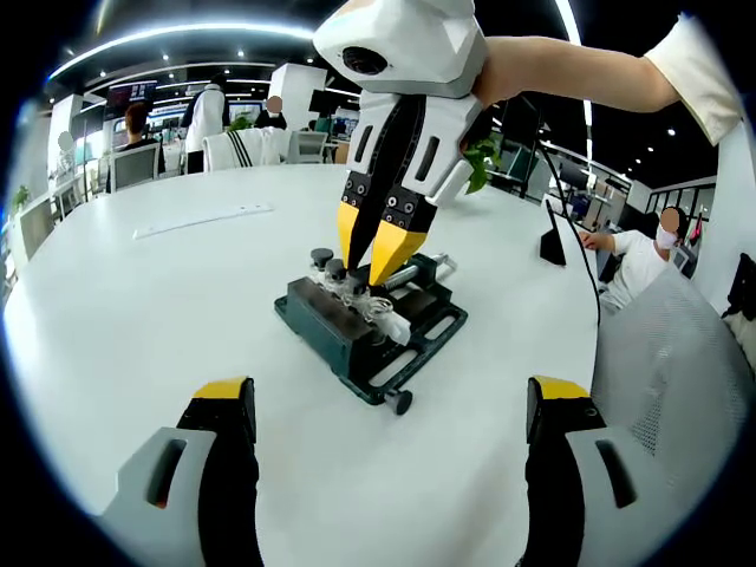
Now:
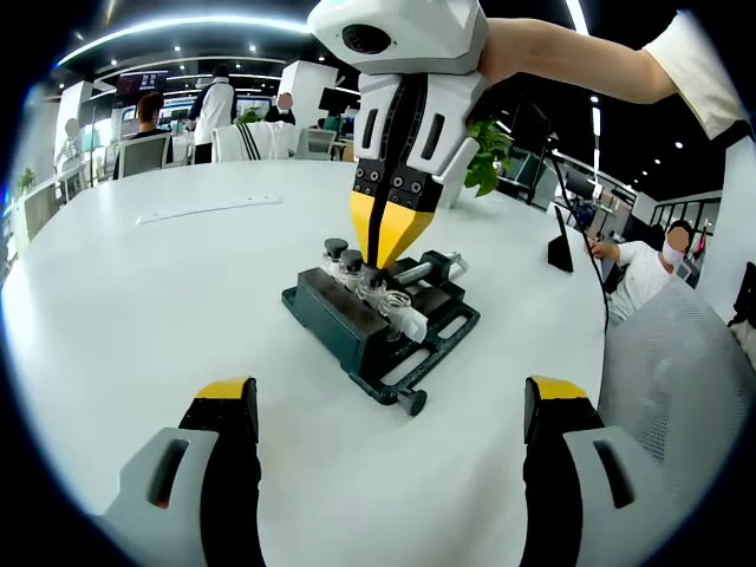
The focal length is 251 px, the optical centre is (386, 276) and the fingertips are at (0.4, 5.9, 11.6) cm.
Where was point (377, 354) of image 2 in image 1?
[364, 358]
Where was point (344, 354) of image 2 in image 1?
[333, 359]
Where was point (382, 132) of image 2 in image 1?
[373, 149]
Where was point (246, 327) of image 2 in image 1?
[241, 336]
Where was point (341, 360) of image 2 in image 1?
[331, 364]
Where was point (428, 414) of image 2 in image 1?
[415, 413]
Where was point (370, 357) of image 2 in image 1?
[357, 360]
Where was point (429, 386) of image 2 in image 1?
[415, 386]
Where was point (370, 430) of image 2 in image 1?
[360, 431]
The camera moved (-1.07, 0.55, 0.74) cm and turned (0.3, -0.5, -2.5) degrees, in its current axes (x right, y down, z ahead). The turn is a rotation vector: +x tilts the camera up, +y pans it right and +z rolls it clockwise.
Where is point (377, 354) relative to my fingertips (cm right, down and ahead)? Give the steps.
Same point in image 1: (364, 358)
Lens distortion: too large to triangulate
Depth by eye: about 15.9 cm
Right of the camera: about -0.6 cm
Down from the camera: about 5.2 cm
Offset = (right, down, depth) - fingertips = (-0.6, 5.2, 15.9) - (0.4, 5.9, 11.6) = (-1.0, -0.7, 4.3) cm
Between the fingers? no
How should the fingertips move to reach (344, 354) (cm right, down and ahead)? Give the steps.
Same point in image 1: (333, 359)
Lens distortion: too large to triangulate
Depth by eye: about 15.9 cm
Right of the camera: about -2.8 cm
Down from the camera: about 5.2 cm
Offset = (right, down, depth) - fingertips = (-2.8, 5.2, 15.9) - (0.4, 5.9, 11.6) = (-3.2, -0.7, 4.3) cm
Between the fingers? no
